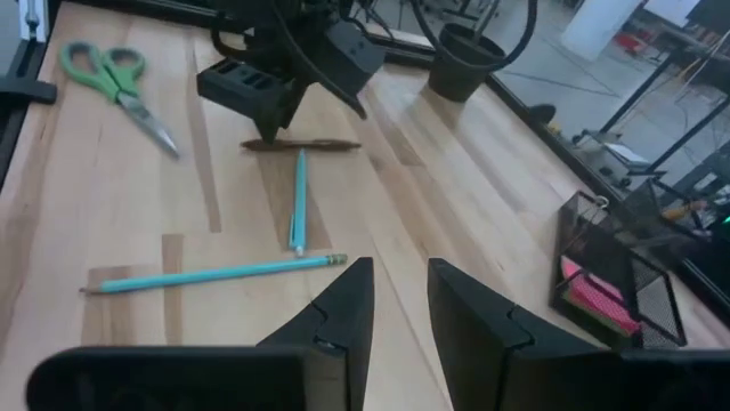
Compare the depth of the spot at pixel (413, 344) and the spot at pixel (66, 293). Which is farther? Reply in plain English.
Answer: The spot at pixel (413, 344) is farther.
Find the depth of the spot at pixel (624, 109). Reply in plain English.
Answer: The camera is 3150 mm from the spot at pixel (624, 109).
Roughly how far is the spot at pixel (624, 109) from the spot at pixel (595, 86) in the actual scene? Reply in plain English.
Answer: Approximately 959 mm.
